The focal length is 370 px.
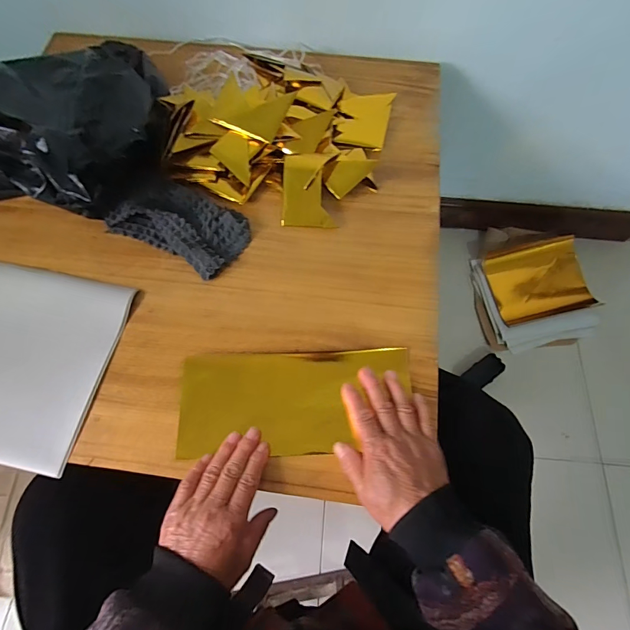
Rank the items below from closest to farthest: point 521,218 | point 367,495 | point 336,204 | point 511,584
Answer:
point 511,584, point 367,495, point 336,204, point 521,218

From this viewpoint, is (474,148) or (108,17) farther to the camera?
(108,17)

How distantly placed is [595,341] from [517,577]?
3.641ft

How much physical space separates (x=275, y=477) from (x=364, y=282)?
241 millimetres

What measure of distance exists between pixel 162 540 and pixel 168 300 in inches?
9.87

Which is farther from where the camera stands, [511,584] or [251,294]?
[251,294]

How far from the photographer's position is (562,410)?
816 millimetres

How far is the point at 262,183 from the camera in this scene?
504mm

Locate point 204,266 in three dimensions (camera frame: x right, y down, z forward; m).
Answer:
(-0.133, -0.058, 0.445)

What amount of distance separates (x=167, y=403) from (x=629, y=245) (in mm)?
1281

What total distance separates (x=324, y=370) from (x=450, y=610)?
0.233 meters

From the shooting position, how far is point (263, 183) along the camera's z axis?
0.505 meters

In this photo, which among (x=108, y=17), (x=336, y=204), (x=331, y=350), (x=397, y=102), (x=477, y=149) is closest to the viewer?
(x=331, y=350)

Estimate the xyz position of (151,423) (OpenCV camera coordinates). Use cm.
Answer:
(-17.5, 11.7, 39.3)

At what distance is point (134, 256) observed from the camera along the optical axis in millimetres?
464

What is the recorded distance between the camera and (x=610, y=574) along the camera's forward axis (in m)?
0.737

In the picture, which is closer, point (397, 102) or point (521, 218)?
point (397, 102)

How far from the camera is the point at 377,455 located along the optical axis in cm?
34.4

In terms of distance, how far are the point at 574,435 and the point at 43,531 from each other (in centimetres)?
94.1

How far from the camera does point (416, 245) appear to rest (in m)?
0.466

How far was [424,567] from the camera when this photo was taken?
29.8 cm

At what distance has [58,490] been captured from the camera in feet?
1.214

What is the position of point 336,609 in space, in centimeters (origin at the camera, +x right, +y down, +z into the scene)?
(2.1, 29.0, 36.1)
